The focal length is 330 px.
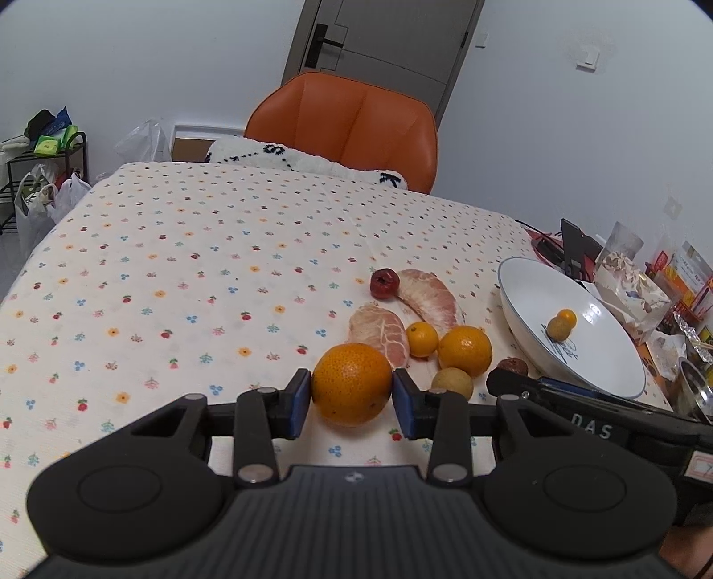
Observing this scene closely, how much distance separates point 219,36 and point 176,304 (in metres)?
1.570

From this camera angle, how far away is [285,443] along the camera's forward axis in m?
0.156

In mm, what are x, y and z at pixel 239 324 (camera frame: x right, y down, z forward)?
(-76, 18, 211)

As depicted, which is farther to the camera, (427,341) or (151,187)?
(151,187)

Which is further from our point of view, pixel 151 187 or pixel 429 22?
pixel 429 22

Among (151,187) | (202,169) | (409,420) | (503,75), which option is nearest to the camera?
(409,420)

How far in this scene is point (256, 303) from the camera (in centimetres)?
23.0

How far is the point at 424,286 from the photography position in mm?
279

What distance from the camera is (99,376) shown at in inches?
5.66

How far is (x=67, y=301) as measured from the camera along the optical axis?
6.69 inches

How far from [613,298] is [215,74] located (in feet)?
5.551

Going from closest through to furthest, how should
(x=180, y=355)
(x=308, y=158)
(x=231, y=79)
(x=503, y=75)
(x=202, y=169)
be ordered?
(x=180, y=355), (x=202, y=169), (x=308, y=158), (x=503, y=75), (x=231, y=79)

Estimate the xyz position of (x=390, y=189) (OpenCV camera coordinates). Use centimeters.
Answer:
(6.1, -17.7, 52.0)

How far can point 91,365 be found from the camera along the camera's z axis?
146 mm

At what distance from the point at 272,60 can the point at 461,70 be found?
0.994m

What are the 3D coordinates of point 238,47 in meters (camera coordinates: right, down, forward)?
(-0.533, -1.160, 1.144)

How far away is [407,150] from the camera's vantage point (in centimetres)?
72.2

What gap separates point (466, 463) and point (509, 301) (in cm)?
22.3

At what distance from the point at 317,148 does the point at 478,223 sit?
47.2 centimetres

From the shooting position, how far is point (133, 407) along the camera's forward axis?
5.52 inches

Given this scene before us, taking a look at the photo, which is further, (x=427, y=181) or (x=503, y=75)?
(x=503, y=75)

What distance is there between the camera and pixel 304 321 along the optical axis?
23.0 cm

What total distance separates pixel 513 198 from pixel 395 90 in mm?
851
